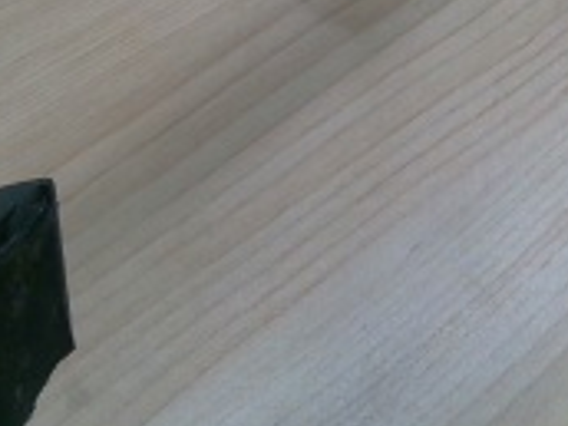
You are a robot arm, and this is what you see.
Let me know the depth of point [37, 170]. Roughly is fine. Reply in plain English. The camera sees point [37, 170] at a depth of 8 inches.
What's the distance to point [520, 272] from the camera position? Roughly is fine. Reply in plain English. Point [520, 272] sits 7 inches from the camera.
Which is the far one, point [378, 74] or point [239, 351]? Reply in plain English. Of point [378, 74] and point [239, 351], the more remote from the camera is point [378, 74].
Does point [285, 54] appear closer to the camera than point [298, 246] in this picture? no
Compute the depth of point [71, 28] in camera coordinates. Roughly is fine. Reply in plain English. The photo places point [71, 28] at a depth of 9 inches.
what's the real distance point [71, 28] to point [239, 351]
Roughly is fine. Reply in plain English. The 3D distance between point [71, 28] and point [239, 351] comes to 5 inches.
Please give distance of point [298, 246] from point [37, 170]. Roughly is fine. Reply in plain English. The real-world distance between point [298, 246] and point [37, 170] is approximately 3 inches.
